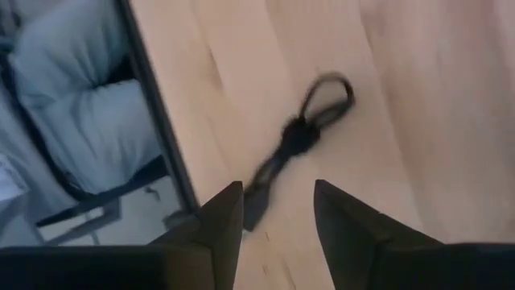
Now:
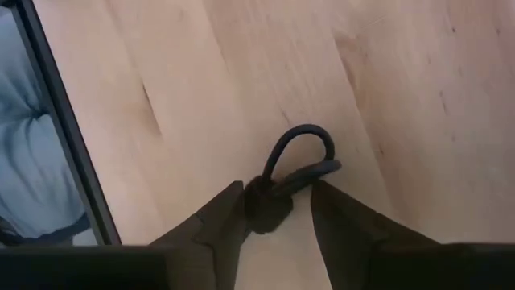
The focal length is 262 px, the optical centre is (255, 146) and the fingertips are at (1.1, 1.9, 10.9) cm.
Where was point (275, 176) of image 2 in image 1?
[310, 115]
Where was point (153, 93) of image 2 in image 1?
[218, 57]
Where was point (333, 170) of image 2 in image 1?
[352, 109]
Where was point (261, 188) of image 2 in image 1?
[300, 123]
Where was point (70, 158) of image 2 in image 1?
[152, 111]
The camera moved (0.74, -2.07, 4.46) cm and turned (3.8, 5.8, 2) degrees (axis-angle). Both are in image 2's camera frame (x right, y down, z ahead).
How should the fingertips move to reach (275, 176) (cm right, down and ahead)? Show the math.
Same point in image 1: (310, 115)
Lens distortion: small
Without the rotation = (310, 115) rotated by (-3.8, -5.8, -2) degrees = (282, 131)
Parallax in y = 131 - 176 = -45 px
Pixels from centre = 131 - 146 = -15 px
Depth = (focal length · move down - pixels from centre · move ahead) / parallax = (262 · (-2.07) - (-15) · 4.46) / (-45) = (-542.34 - (-66.9)) / (-45) = -475.44 / (-45) = 10.6 cm
Right of the camera = (x - centre x) · depth / focal length = (275 - 255) · 10.6 / 262 = 0.8 cm
Down from the camera = (y - centre y) · depth / focal length = (176 - 146) · 10.6 / 262 = 1.2 cm
Offset = (right, down, depth) - fingertips = (0.8, 1.2, 10.6) - (1.1, 1.9, 10.9) = (-0.3, -0.7, -0.3) cm
Would the fingertips close on that exact spot? yes
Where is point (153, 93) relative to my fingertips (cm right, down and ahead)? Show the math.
Same point in image 1: (218, 57)
Lens distortion: small
Without the rotation = (218, 57) rotated by (-3.8, -5.8, -2) degrees = (189, 76)
Parallax in x = 189 - 153 = 36 px
Pixels from centre = 189 - 255 = -66 px
Depth = (focal length · move right - pixels from centre · move ahead) / parallax = (262 · 0.74 - (-66) · 4.46) / 36 = (193.88 - (-294.36)) / 36 = 488.24 / 36 = 13.6 cm
Right of the camera = (x - centre x) · depth / focal length = (153 - 255) · 13.6 / 262 = -5.3 cm
Down from the camera = (y - centre y) · depth / focal length = (93 - 146) · 13.6 / 262 = -2.8 cm
Offset = (right, down, depth) - fingertips = (-5.3, -2.8, 13.6) - (1.1, 1.9, 10.9) = (-6.4, -4.7, 2.7) cm
Would the fingertips close on that exact spot? no
